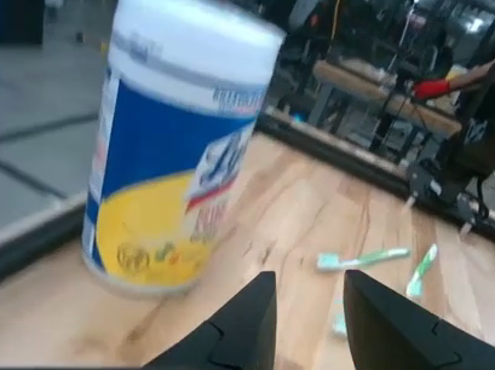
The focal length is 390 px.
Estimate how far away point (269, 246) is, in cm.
45.0
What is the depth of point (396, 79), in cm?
209.3
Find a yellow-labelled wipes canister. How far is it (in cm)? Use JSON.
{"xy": [194, 50], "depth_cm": 22.7}
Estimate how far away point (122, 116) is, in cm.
25.1
